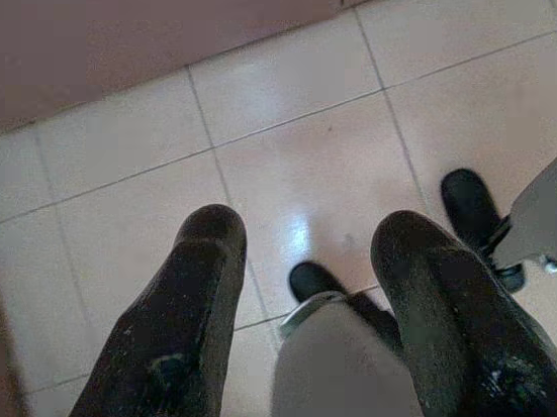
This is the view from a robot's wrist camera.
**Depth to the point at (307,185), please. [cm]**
66.1 centimetres

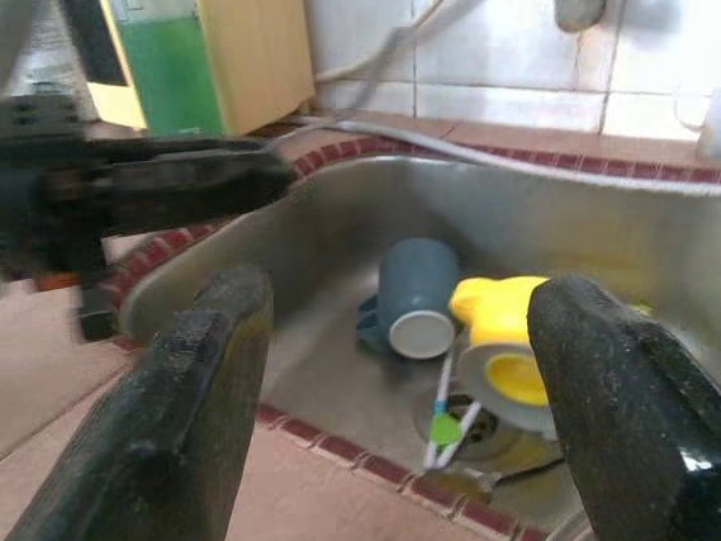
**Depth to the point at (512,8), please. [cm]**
45.6 centimetres

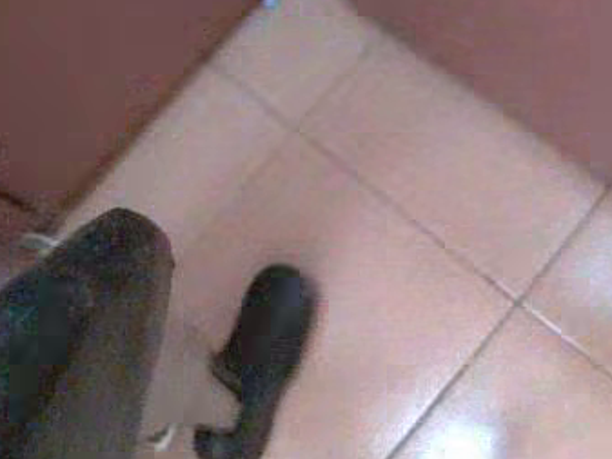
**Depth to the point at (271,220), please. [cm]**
75.0 centimetres

